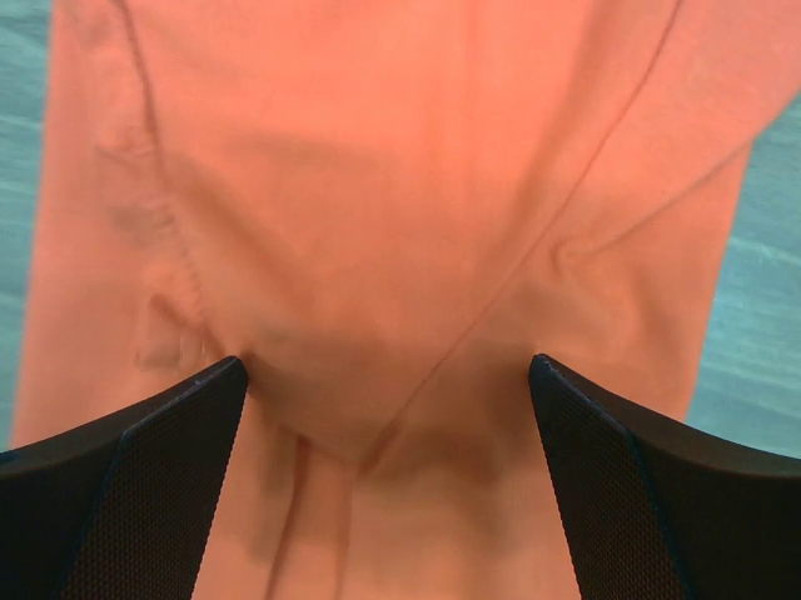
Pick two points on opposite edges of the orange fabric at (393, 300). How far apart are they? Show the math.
True size ~ 22.4 cm
Edge pixels: (29, 300), (710, 300)
Size in pixels = 710 - 29 = 681 px
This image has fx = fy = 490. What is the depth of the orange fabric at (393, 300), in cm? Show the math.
Distance = focal length * true size / size in pixels = 490 * 22.4 / 681 = 16.1 cm
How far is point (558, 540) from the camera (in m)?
0.163
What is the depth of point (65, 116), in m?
0.155
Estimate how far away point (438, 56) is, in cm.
15.1
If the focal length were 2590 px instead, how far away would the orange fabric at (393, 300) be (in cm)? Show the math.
Distance = focal length * true size / size in pixels = 2590 * 22.4 / 681 = 85.2 cm
